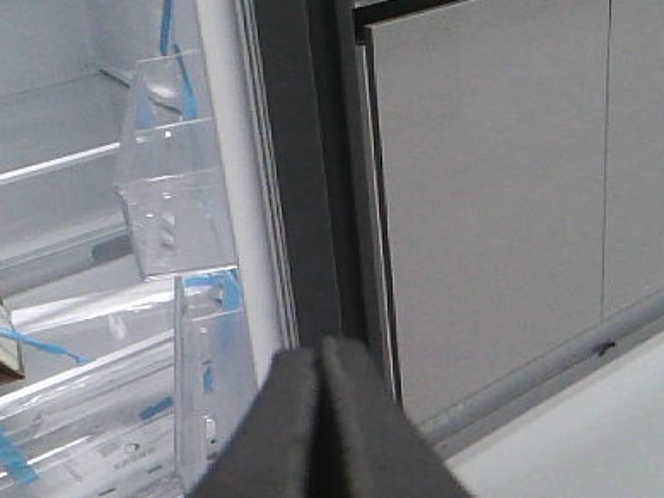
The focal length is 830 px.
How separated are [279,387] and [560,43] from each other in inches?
49.99

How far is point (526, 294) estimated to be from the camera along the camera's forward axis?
4.713 feet

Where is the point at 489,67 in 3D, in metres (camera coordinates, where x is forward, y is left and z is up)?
(1.207, -0.230, 0.266)

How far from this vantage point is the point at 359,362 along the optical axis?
4.30 inches

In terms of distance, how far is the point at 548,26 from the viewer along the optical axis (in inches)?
48.96

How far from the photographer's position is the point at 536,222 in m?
1.389

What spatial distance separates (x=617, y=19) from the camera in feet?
4.320

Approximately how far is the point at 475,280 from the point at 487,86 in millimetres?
319

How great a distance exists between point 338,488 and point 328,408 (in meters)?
0.012

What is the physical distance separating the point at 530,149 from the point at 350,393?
1.271m

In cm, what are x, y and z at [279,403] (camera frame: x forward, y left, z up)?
(9.6, 0.6, -1.7)

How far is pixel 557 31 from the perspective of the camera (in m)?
1.257

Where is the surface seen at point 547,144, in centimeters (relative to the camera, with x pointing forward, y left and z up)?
(133.7, -34.5, 16.9)

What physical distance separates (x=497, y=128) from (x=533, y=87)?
3.48 inches

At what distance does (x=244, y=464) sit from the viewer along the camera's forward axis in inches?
3.32

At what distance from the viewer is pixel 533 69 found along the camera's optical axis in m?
1.259

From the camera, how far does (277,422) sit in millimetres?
92

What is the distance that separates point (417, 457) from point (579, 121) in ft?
4.452
